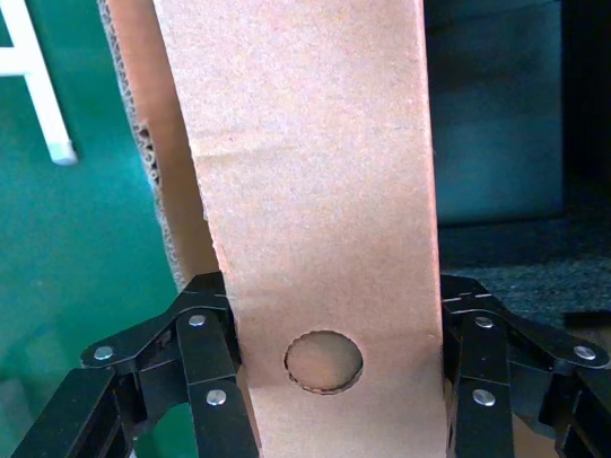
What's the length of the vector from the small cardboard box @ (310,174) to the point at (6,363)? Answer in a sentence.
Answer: Measured in 3D, the distance from the small cardboard box @ (310,174) to the point at (6,363) is 2.067 meters.
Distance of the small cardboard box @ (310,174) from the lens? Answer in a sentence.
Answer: The distance between the lens and the small cardboard box @ (310,174) is 0.115 meters.
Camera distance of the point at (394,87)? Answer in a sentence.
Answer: The photo places the point at (394,87) at a depth of 0.106 meters.
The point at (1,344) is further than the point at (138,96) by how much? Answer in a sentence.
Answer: The distance from the camera to the point at (1,344) exceeds that to the point at (138,96) by 1.513 meters.
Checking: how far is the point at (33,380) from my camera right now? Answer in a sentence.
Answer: The range from the camera to the point at (33,380) is 1.776 meters.
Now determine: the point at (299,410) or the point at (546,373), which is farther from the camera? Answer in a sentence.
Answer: Between the point at (546,373) and the point at (299,410), the one that lies farther from the camera is the point at (299,410).
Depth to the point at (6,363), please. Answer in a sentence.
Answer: The camera is separated from the point at (6,363) by 1.775 meters.
